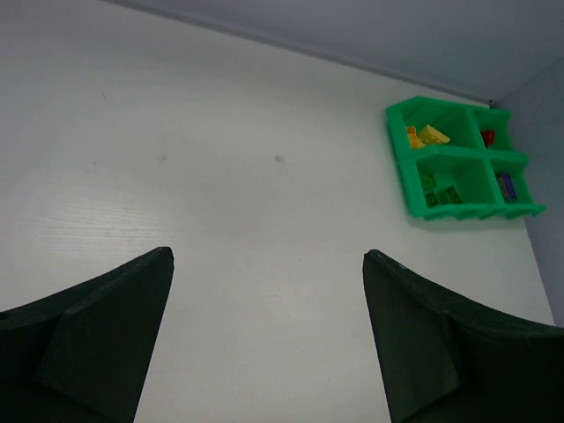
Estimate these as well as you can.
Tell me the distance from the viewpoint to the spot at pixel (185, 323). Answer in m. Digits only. 0.46
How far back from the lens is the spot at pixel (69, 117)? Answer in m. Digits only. 0.49
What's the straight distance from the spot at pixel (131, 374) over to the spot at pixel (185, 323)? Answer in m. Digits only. 0.37
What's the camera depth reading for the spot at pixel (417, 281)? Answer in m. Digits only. 0.10
